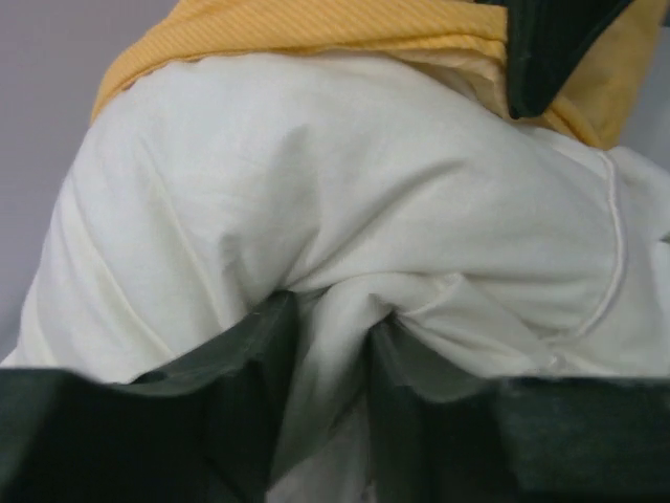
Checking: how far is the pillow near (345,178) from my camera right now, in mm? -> Approximately 114 millimeters.
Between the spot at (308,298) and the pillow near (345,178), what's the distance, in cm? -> 3.7 centimeters
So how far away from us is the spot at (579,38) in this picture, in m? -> 0.110 meters.
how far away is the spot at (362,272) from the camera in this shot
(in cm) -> 11.4 centimeters from the camera.
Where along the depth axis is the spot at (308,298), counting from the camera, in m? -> That's 0.123 meters.
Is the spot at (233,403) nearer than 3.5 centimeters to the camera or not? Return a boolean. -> false
